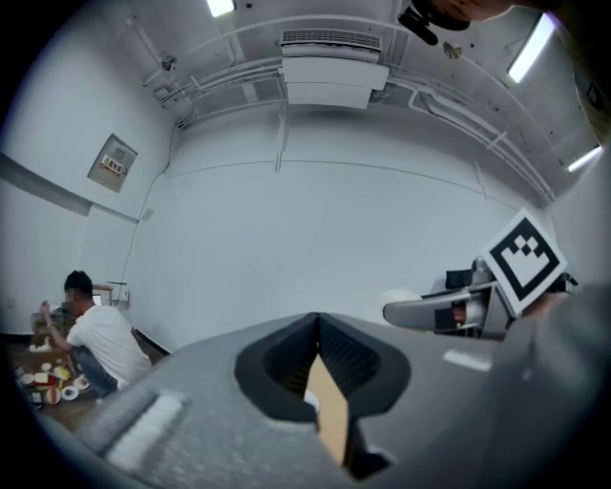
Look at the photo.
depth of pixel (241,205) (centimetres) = 109.8
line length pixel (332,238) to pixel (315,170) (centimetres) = 60.2
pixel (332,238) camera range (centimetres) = 102.2
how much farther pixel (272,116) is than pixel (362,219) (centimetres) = 24.2
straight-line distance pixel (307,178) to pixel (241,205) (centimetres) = 59.5
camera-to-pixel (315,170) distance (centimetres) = 113.8
